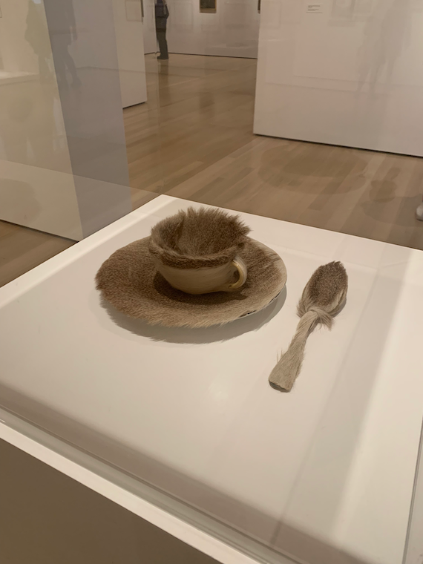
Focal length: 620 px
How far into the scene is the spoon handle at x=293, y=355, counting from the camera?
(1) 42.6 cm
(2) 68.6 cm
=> (2)
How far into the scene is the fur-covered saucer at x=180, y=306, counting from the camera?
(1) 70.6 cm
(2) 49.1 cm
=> (1)
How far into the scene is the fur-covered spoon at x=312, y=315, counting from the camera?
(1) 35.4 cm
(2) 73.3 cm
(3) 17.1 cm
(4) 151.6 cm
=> (2)
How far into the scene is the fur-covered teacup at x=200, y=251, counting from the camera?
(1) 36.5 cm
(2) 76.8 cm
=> (2)
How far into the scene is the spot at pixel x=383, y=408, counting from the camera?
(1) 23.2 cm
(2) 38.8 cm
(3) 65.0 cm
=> (3)
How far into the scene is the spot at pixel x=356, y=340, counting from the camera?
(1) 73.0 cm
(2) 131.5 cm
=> (1)
